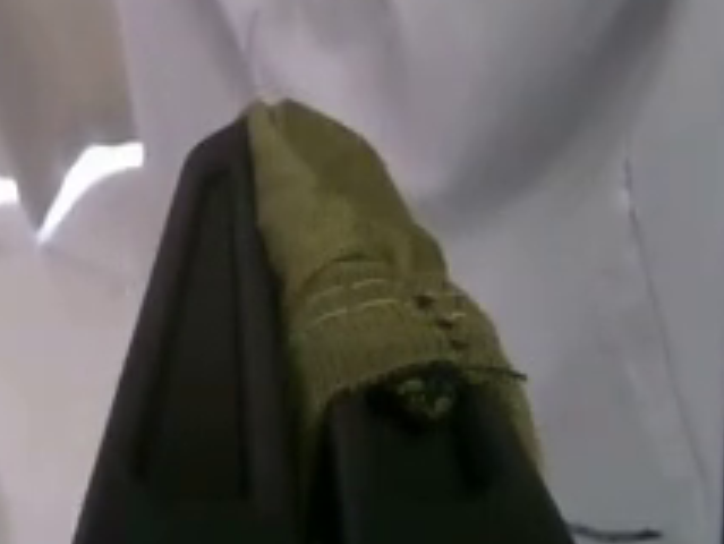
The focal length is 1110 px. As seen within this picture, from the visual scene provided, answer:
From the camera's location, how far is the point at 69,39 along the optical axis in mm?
1294

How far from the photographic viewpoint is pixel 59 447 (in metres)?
1.20

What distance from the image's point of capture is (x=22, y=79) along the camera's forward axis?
1300mm

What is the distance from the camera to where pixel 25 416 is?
1.23 meters

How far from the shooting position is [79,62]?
4.353 ft
